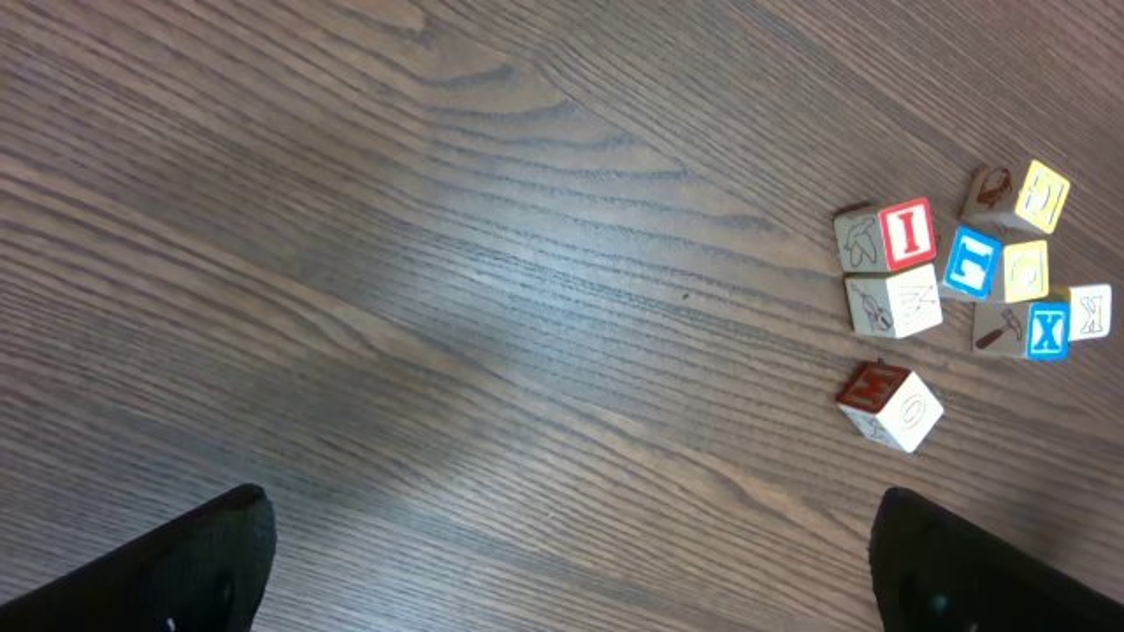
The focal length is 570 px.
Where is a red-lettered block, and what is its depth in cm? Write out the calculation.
Position in the image: (887, 402)
Endpoints: (866, 436), (914, 373)
Span in pixels = √((914 − 866)² + (436 − 373)²) = 79 px
Physical span ≈ 4.1 cm
Depth = focal length × physical span / span in pixels = 570 × 4.1 / 79 = 29.6 cm
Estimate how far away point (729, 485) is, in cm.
28.9
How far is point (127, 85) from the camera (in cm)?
20.8
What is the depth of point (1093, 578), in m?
0.37
